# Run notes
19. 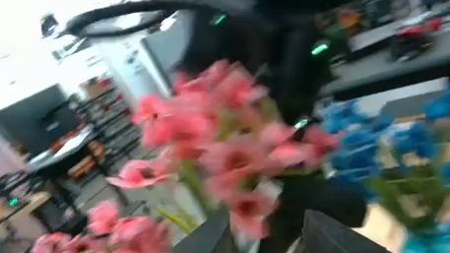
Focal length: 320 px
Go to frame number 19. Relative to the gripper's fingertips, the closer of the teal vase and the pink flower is the pink flower.
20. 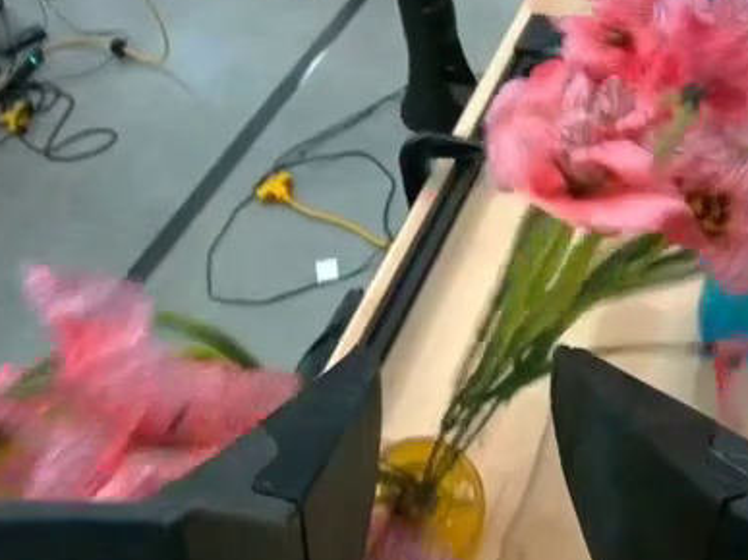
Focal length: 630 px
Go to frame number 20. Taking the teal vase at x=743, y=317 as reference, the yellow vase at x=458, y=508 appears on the left side in the photo.
